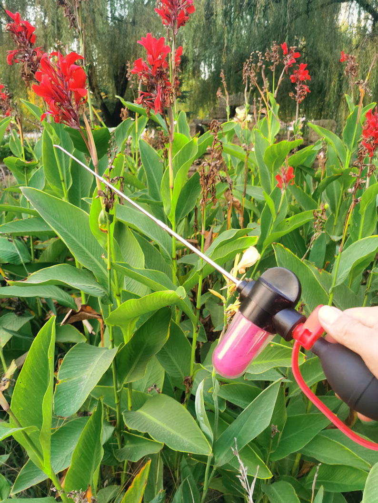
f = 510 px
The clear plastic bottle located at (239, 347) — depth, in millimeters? Maybe 494mm.
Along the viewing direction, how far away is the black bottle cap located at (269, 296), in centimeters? The depth is 47.3cm.
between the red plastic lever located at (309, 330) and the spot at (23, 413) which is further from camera The spot at (23, 413) is farther.
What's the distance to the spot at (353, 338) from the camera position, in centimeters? 45.4cm.
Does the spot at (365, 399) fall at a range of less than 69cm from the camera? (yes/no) yes
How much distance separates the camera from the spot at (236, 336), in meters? 0.495m.
